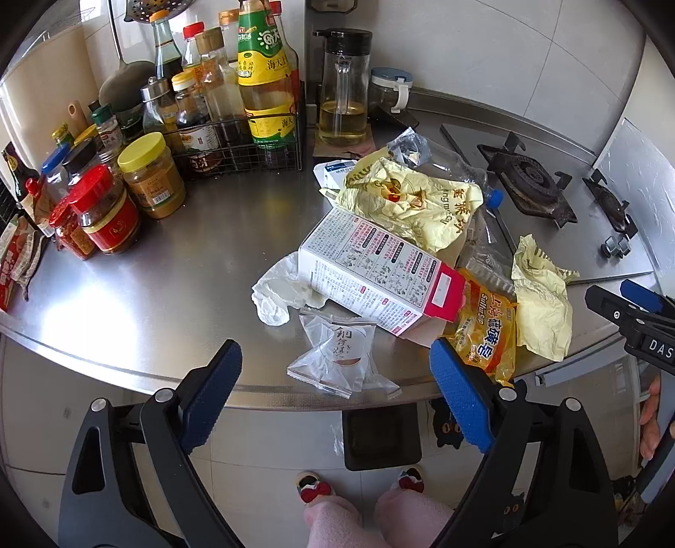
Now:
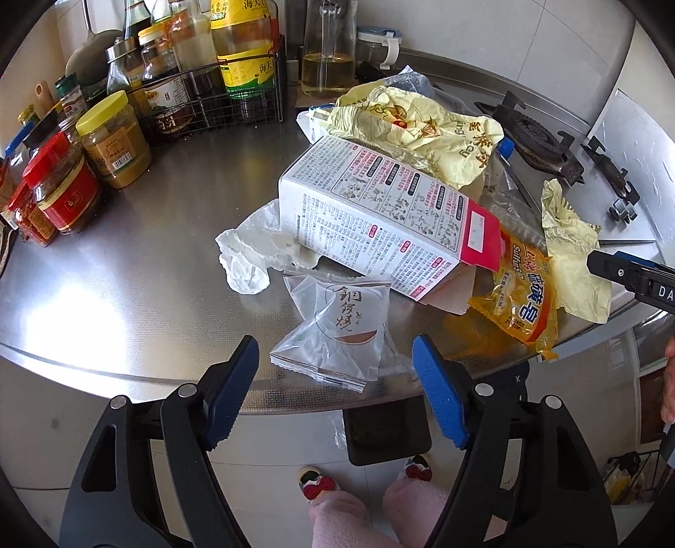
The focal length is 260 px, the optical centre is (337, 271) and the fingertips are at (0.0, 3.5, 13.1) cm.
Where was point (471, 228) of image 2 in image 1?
[437, 288]
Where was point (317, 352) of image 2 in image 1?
[319, 369]
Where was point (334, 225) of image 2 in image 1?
[337, 282]
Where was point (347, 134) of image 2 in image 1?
[350, 211]
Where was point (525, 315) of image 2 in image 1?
[481, 352]
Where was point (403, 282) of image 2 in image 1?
[385, 322]
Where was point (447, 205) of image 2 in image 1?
[421, 269]
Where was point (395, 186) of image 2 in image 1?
[382, 255]
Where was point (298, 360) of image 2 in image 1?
[306, 374]
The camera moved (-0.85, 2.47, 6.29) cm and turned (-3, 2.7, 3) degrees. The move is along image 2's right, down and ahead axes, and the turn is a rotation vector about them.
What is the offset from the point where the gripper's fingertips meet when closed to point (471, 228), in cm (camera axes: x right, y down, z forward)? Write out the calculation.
Same point in image 1: (437, 288)
Lens distortion: too large to triangulate
Depth ~ 13.8 cm
Right of the camera ~ 7.9 cm
Down from the camera ~ -2.5 cm
From the fingertips = (right, down, depth) - fingertips = (7.9, -2.5, 13.8) - (0.0, 3.5, 13.1) = (7.9, -6.0, 0.7) cm
Is that point where the fingertips would close? no
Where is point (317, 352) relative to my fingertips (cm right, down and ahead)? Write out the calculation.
Same point in image 1: (319, 369)
Lens distortion: small
Without the rotation = (319, 369) rotated by (3, -2.7, -3) degrees = (312, 355)
Shift in x = 312 - 317 = -5 px, too small to triangulate
Depth ~ 13.2 cm
Right of the camera ~ -1.1 cm
Down from the camera ~ 4.3 cm
From the fingertips = (right, down, depth) - fingertips = (-1.1, 4.3, 13.2) - (0.0, 3.5, 13.1) = (-1.1, 0.8, 0.1) cm
Is that point where the fingertips would close? yes
